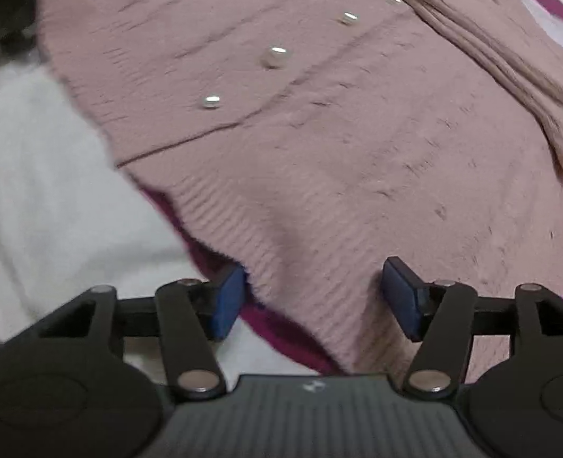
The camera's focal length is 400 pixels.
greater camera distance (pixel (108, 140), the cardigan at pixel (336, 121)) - the cardigan at pixel (336, 121)
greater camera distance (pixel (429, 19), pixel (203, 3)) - pixel (429, 19)
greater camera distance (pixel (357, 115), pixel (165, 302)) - pixel (357, 115)
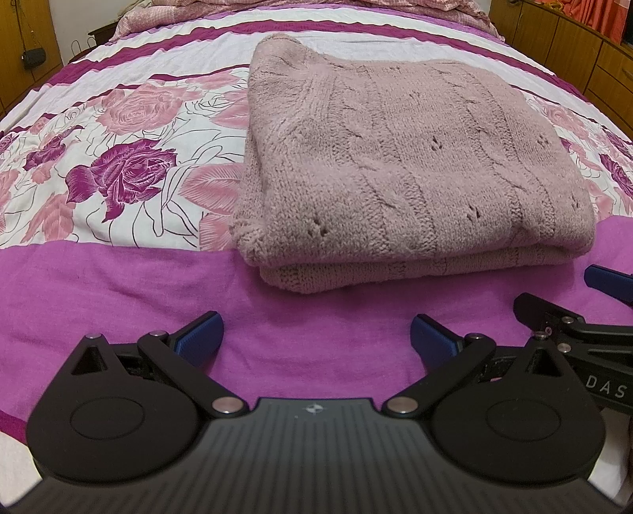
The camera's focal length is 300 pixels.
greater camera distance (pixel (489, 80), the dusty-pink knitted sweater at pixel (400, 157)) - pixel (489, 80)
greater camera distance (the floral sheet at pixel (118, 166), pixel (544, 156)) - the floral sheet at pixel (118, 166)
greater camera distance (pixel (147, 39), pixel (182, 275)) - pixel (147, 39)
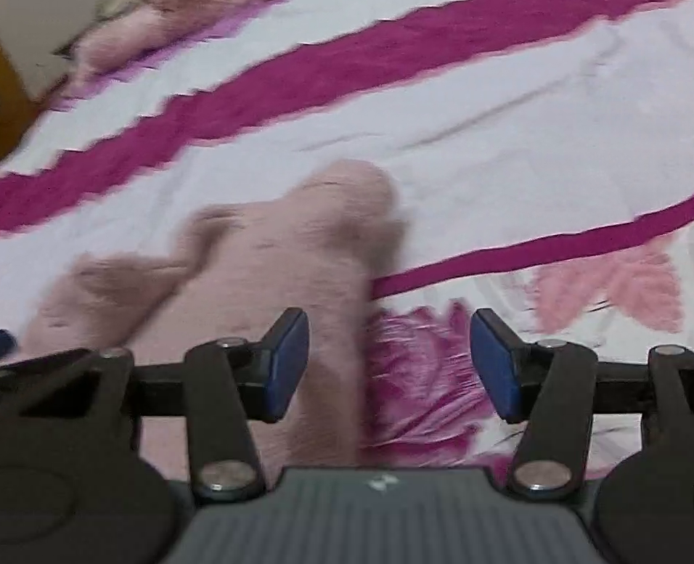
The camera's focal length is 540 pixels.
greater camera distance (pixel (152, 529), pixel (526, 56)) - pixel (526, 56)
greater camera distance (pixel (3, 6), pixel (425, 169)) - pixel (3, 6)
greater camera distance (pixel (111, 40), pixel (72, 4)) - pixel (72, 4)
